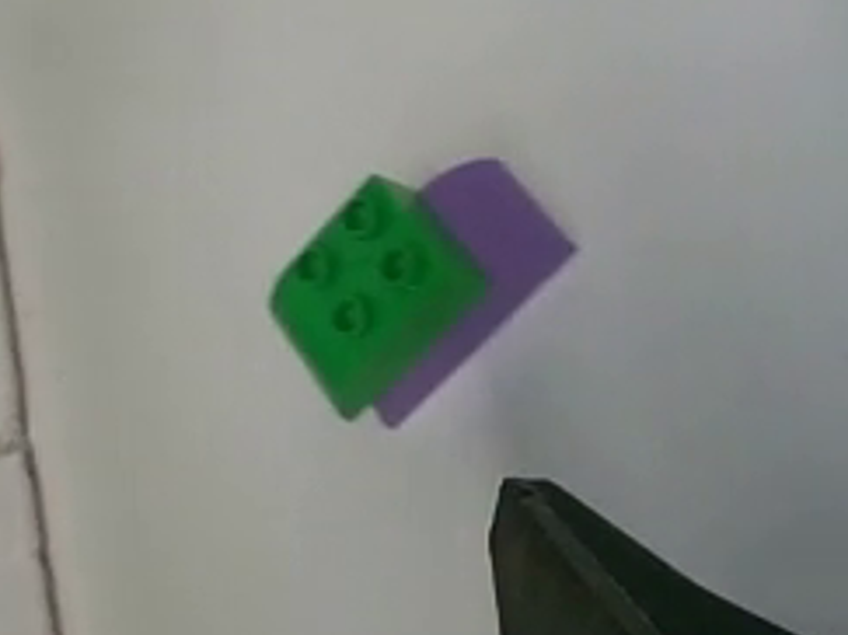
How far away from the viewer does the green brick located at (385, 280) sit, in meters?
about 0.298 meters

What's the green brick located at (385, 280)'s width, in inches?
about 1.7 inches

